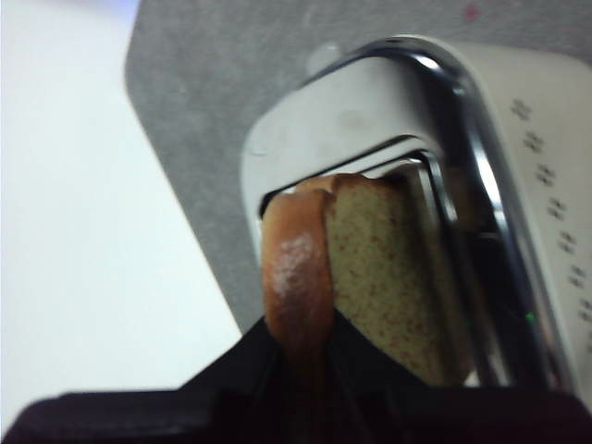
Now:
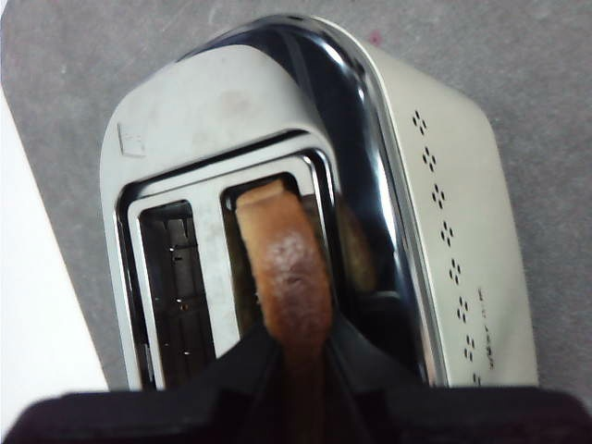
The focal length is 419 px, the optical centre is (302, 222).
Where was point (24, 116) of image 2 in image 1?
[156, 133]
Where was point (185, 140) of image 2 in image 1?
[310, 154]
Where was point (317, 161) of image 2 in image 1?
[425, 159]
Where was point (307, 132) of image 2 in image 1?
[414, 137]
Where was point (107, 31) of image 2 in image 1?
[216, 49]
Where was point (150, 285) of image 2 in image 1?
hidden
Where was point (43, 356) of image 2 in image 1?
[198, 335]
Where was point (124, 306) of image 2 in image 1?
hidden
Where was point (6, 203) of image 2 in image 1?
[153, 210]
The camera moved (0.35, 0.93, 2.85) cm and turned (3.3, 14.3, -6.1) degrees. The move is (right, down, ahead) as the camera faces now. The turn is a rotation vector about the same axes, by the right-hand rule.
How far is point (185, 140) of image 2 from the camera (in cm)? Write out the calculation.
Match in image 1: (310, 154)
Lens distortion: small
With the camera's turn undone = (310, 154) rotated by (-3.3, -14.3, 6.1) degrees = (210, 173)
Disparity in y = 173 - 140 = 33 px
Pixels from centre = 173 - 222 = -49 px
Depth = (focal length × move down - pixels from centre × move ahead) / disparity = (419 × 0.93 - (-49) × 2.85) / 33 = (389.67 - (-139.65)) / 33 = 529.32 / 33 = 16.0 cm
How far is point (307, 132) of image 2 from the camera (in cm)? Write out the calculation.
Match in image 1: (414, 137)
Lens distortion: small
With the camera's turn undone = (414, 137) rotated by (-3.3, -14.3, 6.1) degrees = (313, 171)
Disparity in y = 171 - 132 = 39 px
Pixels from centre = 171 - 222 = -51 px
Depth = (focal length × move down - pixels from centre × move ahead) / disparity = (419 × 0.93 - (-51) × 2.85) / 39 = (389.67 - (-145.35)) / 39 = 535.02 / 39 = 13.7 cm
